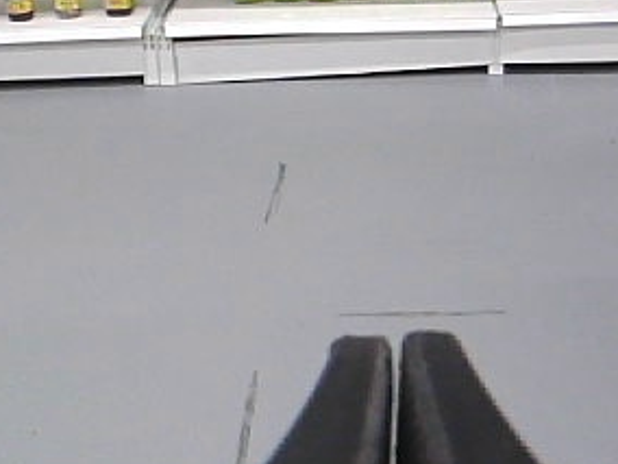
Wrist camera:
Out of point (x=266, y=99) and point (x=529, y=203), which one is the farther away? Answer: point (x=266, y=99)
Which is the more faraway one, point (x=196, y=391) or point (x=92, y=214)? Answer: point (x=92, y=214)
Find the real distance, not the image one, between point (x=529, y=203) and point (x=425, y=38). Round it. Answer: 0.8 m
